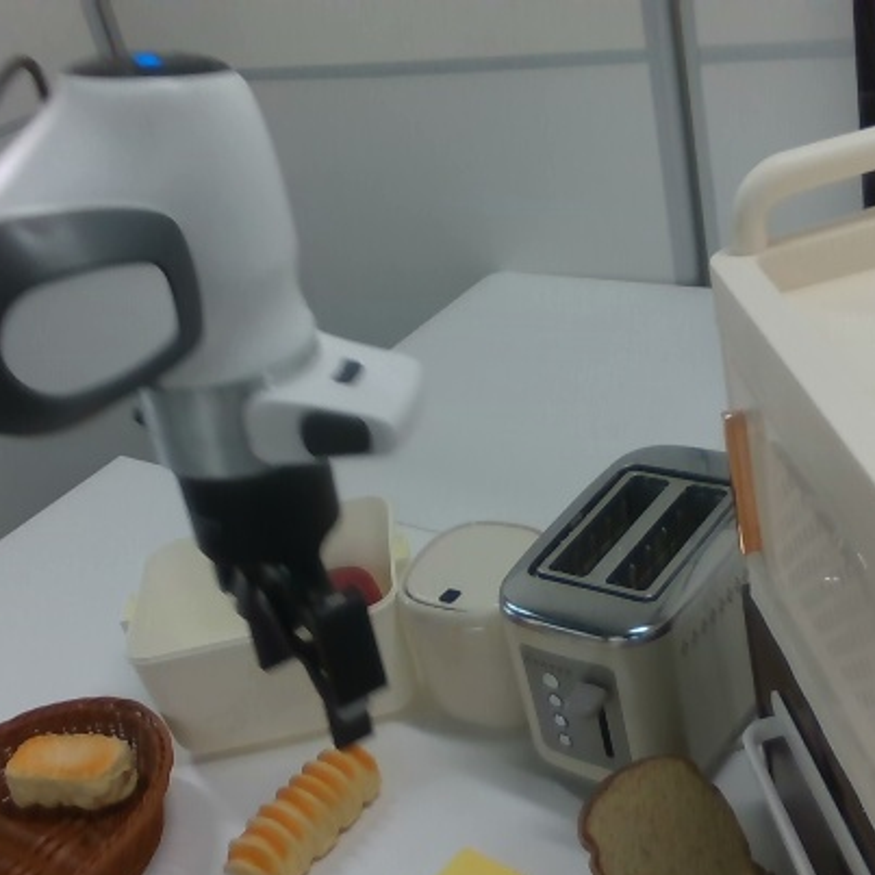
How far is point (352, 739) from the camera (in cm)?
67.1
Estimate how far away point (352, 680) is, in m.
0.65
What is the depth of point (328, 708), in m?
0.67
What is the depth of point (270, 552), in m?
0.63
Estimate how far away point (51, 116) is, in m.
0.51
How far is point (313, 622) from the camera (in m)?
0.62
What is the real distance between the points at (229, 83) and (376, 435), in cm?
15.8
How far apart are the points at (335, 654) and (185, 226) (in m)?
0.21
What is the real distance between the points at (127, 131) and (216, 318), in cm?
8.4
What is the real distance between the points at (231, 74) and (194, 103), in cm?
2.8
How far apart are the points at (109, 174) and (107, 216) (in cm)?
1.7
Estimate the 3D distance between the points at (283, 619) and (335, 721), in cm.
6.1
